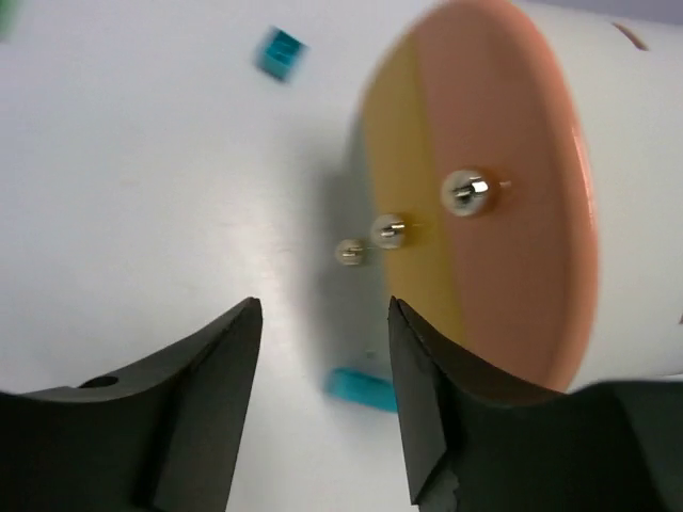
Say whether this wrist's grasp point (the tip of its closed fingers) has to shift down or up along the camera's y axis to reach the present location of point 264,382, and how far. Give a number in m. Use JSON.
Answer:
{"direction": "down", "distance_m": 0.081}

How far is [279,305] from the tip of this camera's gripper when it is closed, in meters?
0.209

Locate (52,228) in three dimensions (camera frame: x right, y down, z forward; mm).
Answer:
(-219, -25, 314)

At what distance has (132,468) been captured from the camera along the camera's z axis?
60 mm

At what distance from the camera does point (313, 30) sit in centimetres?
40.2

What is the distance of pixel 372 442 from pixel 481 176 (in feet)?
0.888

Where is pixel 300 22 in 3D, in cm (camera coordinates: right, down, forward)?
(-4.0, -23.1, 39.9)

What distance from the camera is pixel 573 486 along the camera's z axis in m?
0.038

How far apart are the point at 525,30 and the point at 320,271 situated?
253 millimetres

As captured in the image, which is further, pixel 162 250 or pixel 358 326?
pixel 358 326

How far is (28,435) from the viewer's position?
0.042 meters

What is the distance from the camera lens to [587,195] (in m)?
0.134

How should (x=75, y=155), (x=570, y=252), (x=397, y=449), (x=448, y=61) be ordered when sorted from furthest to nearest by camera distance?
1. (x=397, y=449)
2. (x=75, y=155)
3. (x=448, y=61)
4. (x=570, y=252)

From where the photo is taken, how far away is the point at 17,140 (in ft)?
1.037

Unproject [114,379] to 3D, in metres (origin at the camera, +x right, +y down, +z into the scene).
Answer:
(-0.043, 0.022, 0.078)

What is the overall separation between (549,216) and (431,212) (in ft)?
0.248

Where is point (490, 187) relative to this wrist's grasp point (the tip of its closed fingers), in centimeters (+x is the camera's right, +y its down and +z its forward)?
(6.4, -4.6, 1.2)

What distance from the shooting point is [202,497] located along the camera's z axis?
0.281 feet

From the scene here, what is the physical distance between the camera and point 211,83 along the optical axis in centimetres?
36.5

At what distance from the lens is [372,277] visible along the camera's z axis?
0.378 metres

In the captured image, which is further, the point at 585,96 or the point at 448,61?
the point at 448,61

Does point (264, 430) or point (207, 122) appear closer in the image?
point (264, 430)

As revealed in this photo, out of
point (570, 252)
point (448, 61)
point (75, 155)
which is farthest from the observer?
point (75, 155)

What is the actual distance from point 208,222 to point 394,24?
28.2cm

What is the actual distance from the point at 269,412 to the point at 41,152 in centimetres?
27.1

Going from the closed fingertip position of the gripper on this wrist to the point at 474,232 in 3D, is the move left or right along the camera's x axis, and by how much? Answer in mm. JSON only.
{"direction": "right", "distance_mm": 62}

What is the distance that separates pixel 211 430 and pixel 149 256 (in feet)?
0.891
